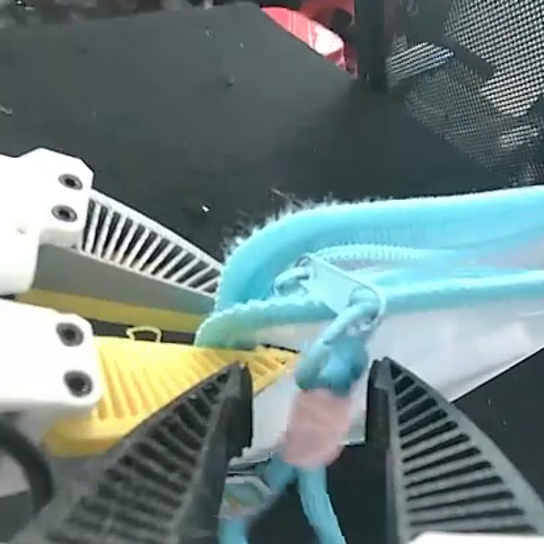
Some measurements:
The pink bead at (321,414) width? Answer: 16 mm
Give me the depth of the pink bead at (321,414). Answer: 148 mm
